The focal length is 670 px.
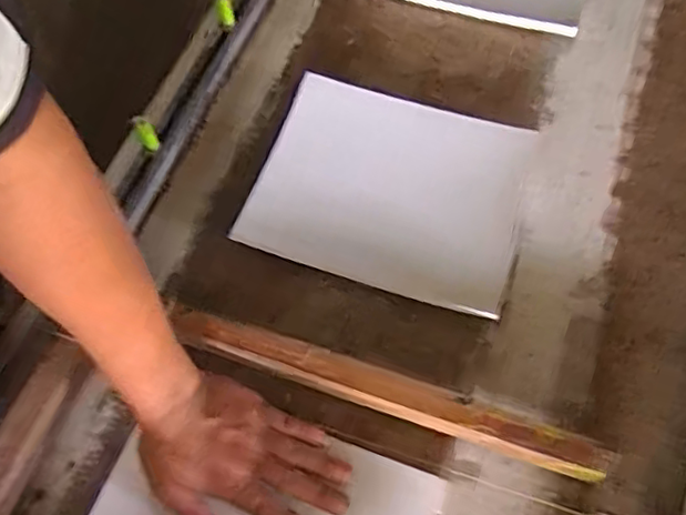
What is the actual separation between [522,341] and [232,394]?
0.906 ft

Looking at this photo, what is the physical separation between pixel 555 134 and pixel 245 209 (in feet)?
1.139

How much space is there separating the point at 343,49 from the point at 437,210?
23.5 cm

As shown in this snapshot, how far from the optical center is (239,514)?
543 mm

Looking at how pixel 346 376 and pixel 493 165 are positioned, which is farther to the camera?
pixel 493 165

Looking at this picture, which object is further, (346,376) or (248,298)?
(248,298)

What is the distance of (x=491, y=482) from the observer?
0.573 m

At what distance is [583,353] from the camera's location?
63.6 cm

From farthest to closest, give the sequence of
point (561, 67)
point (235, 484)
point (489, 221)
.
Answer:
point (561, 67) > point (489, 221) > point (235, 484)

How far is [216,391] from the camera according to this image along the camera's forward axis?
0.573 m

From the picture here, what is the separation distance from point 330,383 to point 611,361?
0.883ft

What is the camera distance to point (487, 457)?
0.588 meters

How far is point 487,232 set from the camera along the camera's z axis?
0.691 m

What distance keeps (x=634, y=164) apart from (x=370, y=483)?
43.9cm

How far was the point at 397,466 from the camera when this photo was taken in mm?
570

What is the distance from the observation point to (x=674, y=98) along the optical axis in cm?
76.8

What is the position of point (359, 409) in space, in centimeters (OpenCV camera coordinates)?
(1.5, 13.6, 60.4)

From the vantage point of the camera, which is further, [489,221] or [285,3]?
[285,3]

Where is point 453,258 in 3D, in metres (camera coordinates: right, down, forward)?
(0.113, 0.001, 0.681)

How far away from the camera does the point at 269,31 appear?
31.46 inches

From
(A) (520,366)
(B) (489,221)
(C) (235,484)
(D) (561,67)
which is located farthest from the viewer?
(D) (561,67)

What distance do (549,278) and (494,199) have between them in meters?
0.100

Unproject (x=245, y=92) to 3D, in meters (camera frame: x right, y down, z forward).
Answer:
(-0.110, -0.186, 0.764)
